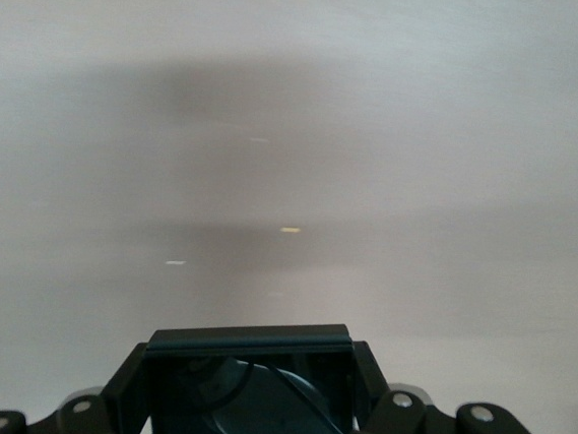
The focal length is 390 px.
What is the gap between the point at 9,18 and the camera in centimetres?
21.7

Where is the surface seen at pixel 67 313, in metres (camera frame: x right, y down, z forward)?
(-0.167, 0.073, 0.291)

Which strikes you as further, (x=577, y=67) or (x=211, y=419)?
(x=577, y=67)

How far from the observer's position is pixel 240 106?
23.1cm

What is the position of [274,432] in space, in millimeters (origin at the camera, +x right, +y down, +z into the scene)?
(-5, 77, 140)

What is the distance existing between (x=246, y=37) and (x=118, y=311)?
0.694 feet

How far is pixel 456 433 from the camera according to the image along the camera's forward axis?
0.103m

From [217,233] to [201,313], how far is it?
66 millimetres

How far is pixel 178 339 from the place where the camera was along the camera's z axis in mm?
141

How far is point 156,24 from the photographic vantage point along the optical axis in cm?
21.6

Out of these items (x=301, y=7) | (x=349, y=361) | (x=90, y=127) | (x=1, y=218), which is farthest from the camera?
(x=1, y=218)

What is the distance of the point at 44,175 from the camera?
0.825 feet

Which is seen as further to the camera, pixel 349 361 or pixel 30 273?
pixel 30 273

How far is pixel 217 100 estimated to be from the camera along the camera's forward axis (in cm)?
23.0

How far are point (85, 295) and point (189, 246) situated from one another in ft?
0.299

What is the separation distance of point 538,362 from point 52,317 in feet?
1.191

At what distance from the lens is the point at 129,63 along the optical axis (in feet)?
0.736
